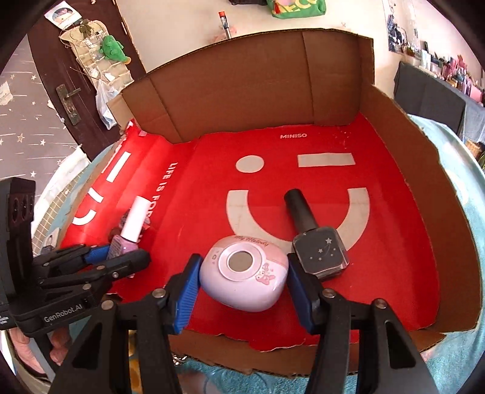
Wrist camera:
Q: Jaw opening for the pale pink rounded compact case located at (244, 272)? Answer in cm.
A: Somewhere near 4.9 centimeters.
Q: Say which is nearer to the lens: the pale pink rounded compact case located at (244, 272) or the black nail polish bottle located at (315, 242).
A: That would be the pale pink rounded compact case.
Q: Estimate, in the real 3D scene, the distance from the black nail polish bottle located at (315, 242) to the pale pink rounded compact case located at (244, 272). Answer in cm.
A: Best guess: 5.4 centimeters.
